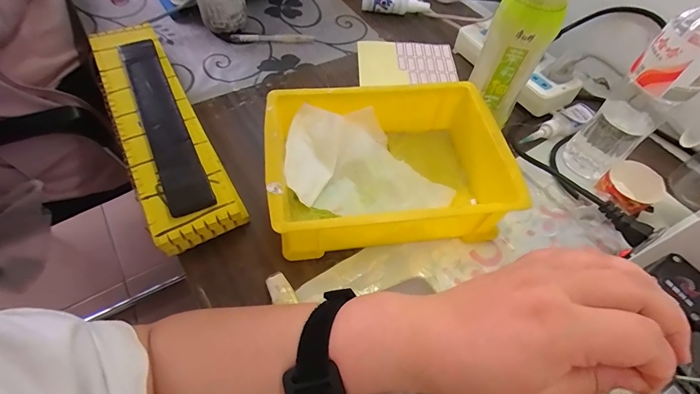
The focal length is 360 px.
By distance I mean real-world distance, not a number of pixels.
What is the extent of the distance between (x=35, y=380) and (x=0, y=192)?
601 millimetres

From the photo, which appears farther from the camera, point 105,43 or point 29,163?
point 29,163

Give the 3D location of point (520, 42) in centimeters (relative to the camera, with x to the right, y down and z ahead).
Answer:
(16.8, -15.3, 35.7)

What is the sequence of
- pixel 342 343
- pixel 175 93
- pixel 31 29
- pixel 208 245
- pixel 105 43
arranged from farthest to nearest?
pixel 31 29 → pixel 105 43 → pixel 175 93 → pixel 208 245 → pixel 342 343

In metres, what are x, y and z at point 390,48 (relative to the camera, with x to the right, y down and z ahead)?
(0.064, -0.238, 0.577)

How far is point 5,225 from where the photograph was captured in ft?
1.93

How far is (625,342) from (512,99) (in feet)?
1.08

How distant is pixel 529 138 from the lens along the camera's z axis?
1.539 feet

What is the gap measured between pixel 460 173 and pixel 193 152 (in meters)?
0.30

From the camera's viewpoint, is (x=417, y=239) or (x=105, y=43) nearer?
(x=417, y=239)

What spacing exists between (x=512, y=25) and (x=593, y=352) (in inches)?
12.09

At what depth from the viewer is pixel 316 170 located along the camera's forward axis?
1.322 feet

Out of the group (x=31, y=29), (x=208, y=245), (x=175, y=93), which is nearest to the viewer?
(x=208, y=245)

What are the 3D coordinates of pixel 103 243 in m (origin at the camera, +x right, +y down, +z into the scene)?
(-0.657, 0.124, 0.963)

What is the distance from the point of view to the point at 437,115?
45.3 centimetres

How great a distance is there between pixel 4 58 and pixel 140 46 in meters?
0.20

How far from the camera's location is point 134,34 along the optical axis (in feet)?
1.61

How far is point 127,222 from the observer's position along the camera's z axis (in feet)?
3.13

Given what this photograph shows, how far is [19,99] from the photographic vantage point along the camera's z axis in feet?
1.73

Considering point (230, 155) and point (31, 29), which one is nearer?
point (230, 155)

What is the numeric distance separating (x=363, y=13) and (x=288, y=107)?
1.080 ft

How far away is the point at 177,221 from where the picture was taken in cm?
34.5

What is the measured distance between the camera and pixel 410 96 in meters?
0.42
